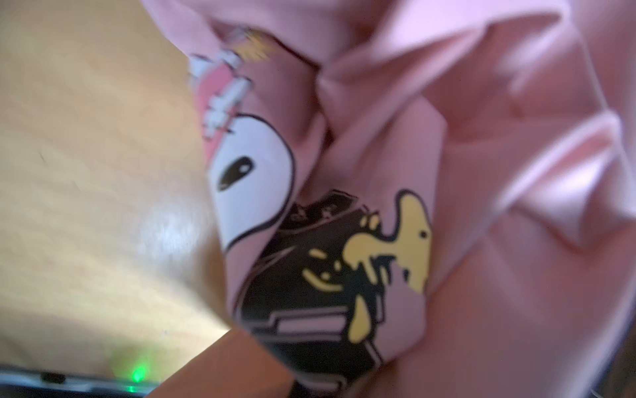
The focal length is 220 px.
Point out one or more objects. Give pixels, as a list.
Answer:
- jacket [482, 206]

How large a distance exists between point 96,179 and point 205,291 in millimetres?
128

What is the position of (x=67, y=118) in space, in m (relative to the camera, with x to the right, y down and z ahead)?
(-0.194, -0.058, 0.166)

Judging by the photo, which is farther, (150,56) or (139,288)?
(139,288)

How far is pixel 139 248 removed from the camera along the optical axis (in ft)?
0.654

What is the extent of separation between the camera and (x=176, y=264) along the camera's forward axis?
0.212 meters

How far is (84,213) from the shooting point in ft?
0.596

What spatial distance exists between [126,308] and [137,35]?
218 mm

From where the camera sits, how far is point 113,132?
176 mm

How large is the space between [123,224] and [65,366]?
134 mm

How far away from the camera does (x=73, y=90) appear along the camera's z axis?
164 mm

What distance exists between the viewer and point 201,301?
22.8 centimetres

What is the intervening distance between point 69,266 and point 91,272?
1.5 cm

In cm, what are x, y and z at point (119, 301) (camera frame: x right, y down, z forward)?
(-19.2, 8.4, 20.4)

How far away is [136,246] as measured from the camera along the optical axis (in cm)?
19.9

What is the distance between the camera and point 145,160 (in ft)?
0.613

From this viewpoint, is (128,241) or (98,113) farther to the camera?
(128,241)

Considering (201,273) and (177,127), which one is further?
(201,273)
